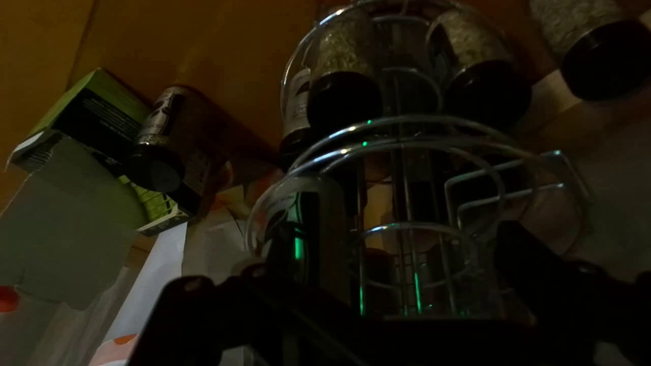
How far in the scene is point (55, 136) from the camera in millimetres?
284

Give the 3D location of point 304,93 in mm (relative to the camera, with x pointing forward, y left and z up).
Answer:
(253, 16, 62)

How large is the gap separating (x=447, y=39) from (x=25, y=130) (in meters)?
0.423

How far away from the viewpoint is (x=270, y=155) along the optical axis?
400 millimetres

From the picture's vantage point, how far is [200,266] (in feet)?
1.054

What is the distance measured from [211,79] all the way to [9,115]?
223 mm

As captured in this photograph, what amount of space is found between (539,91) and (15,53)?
0.442 meters

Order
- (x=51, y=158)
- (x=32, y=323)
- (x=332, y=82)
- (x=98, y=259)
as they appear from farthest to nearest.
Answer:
(x=32, y=323), (x=98, y=259), (x=51, y=158), (x=332, y=82)

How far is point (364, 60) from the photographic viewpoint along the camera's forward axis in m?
0.226

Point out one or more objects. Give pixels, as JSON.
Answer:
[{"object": "top rack", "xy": [407, 118]}]

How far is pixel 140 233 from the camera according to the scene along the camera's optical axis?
1.260 feet

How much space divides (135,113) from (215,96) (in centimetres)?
7.3

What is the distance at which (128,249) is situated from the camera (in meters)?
0.370

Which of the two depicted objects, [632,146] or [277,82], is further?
[277,82]

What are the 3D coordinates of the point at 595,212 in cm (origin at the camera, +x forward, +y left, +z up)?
(24.1, -17.3, -1.8)

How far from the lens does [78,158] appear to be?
0.352 m

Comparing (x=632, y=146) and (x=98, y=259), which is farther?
(x=98, y=259)

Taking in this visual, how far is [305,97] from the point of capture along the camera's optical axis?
0.250m
